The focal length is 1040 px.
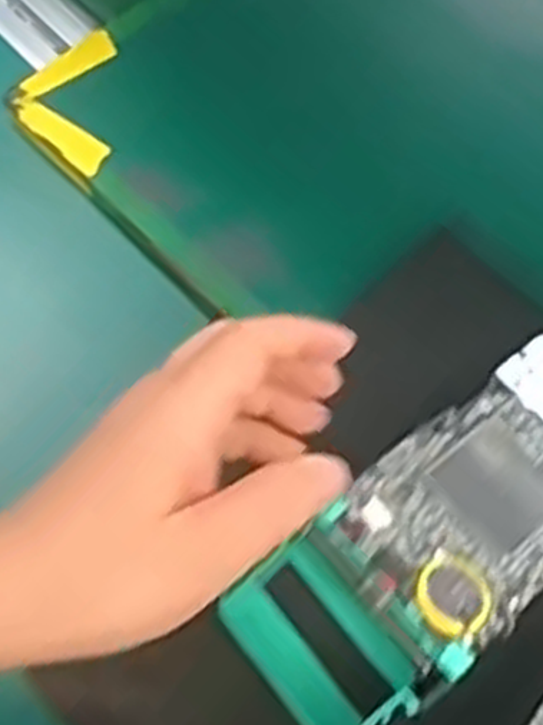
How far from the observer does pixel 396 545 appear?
389 mm

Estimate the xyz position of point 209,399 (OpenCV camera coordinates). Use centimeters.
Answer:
(-2.0, 1.0, 33.2)

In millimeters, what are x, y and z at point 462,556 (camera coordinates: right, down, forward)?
(65, 65, 393)

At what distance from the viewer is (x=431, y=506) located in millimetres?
399

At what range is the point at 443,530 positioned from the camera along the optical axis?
0.396 metres

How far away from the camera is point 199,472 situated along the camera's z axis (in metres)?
0.331

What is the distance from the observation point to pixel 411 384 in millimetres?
470

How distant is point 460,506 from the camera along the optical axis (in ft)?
1.321

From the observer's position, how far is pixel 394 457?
1.329ft

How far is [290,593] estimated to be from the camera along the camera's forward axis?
1.376 feet

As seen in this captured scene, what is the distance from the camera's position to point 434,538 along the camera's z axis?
0.394m
